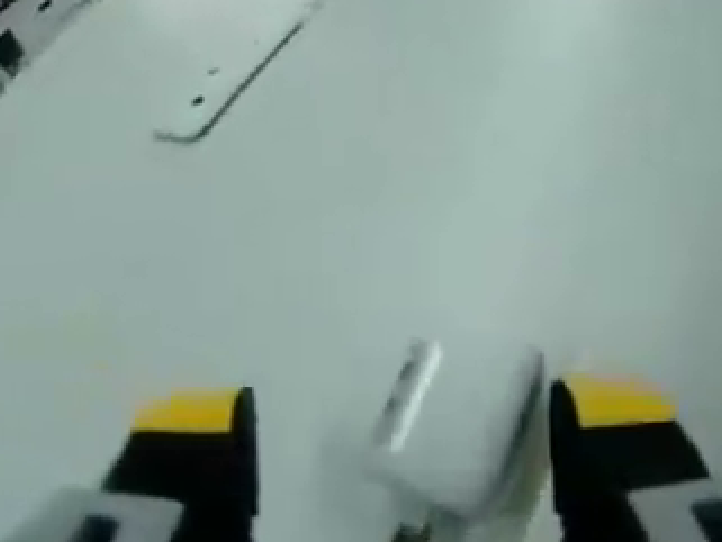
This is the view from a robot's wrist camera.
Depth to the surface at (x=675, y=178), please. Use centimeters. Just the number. 15.9
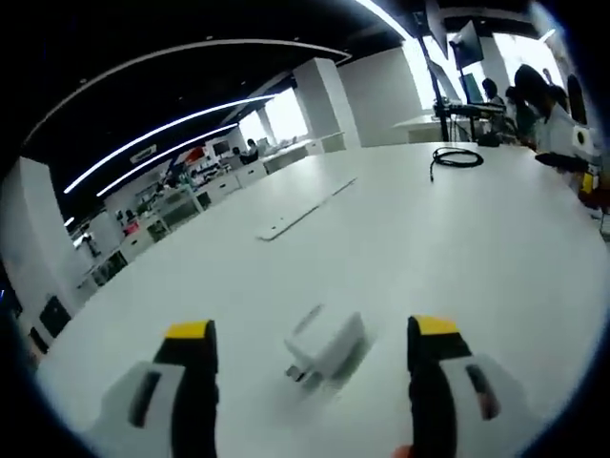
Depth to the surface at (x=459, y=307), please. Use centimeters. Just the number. 12.4
